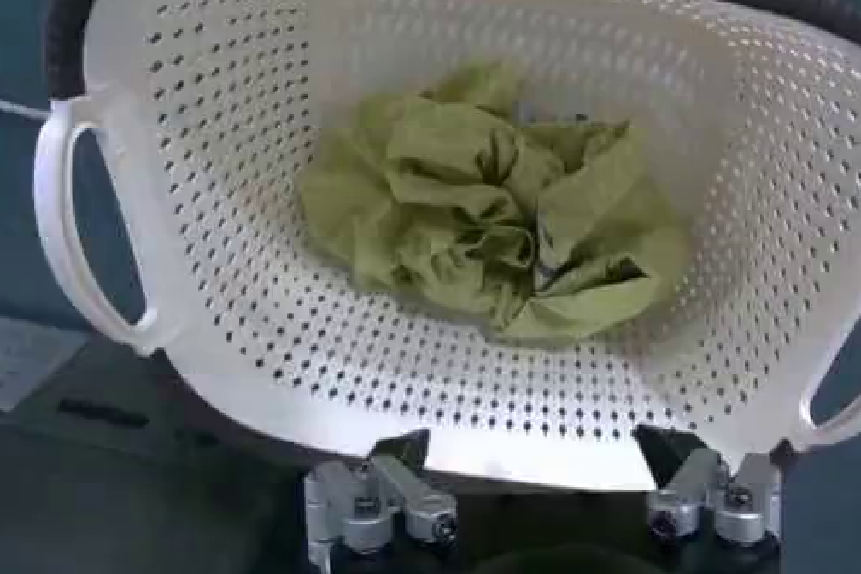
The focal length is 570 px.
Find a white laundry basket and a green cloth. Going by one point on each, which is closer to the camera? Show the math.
White laundry basket: at (798, 118), depth ≈ 36.9 cm
Green cloth: at (484, 212), depth ≈ 44.1 cm
Comparison: 36.9 < 44.1
Answer: white laundry basket
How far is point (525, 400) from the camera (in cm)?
43.5
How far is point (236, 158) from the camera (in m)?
0.401
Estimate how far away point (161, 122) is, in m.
0.308
